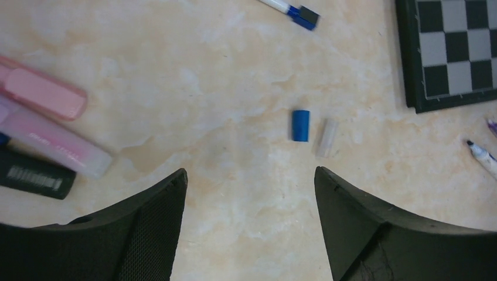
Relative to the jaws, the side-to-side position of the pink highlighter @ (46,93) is 0.155 m to the left.
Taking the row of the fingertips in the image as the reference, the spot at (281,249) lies below it.
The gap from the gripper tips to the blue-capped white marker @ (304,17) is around 0.177 m.
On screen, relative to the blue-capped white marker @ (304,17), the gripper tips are lower.
